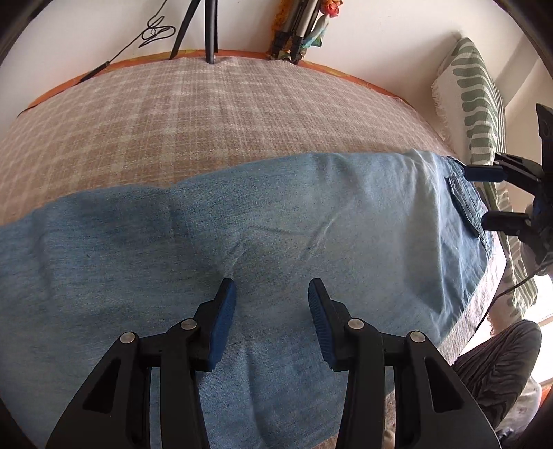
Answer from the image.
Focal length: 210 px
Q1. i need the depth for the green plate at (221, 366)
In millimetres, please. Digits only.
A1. not in this picture

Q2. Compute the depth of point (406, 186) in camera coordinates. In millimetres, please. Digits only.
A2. 187

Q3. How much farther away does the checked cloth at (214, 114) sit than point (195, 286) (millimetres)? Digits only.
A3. 90

